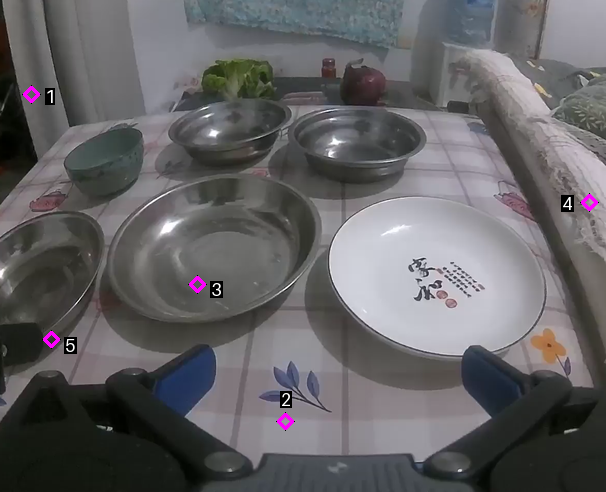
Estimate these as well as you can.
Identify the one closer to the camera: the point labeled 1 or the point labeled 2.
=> the point labeled 2
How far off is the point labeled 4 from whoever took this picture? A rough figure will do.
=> 0.34 m
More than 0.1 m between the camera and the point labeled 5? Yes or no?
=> yes
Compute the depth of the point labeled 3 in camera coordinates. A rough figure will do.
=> 0.33 m
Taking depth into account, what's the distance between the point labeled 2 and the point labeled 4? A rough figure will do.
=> 0.39 m
